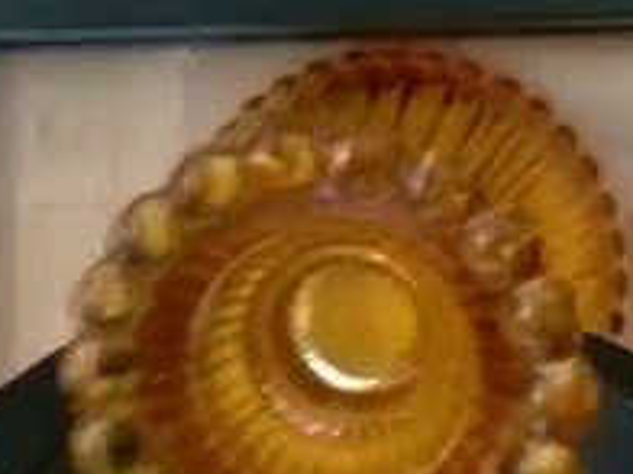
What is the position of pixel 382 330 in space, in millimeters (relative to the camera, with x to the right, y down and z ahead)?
(6, 8, 92)

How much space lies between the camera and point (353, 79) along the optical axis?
0.150 m

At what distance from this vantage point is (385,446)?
0.295 feet

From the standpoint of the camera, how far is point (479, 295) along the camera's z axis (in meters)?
0.089

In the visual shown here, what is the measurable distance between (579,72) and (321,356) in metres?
0.085

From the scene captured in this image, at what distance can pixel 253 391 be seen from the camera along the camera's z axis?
0.090 meters

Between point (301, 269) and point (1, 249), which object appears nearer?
point (301, 269)

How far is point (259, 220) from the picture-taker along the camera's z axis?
0.285 ft

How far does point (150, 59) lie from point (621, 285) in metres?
0.081

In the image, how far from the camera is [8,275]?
172 millimetres

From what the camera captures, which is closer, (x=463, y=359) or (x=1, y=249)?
(x=463, y=359)

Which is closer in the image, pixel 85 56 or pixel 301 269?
pixel 301 269

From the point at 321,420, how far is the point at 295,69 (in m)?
0.082

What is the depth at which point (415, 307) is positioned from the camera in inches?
3.57

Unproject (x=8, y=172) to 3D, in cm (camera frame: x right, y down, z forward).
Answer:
(-5.1, -1.1, 17.1)

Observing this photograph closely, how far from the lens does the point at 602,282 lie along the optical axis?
5.83 inches

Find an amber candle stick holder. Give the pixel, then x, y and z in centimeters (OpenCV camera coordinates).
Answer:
(340,336), at (0.2, 0.9, 9.2)
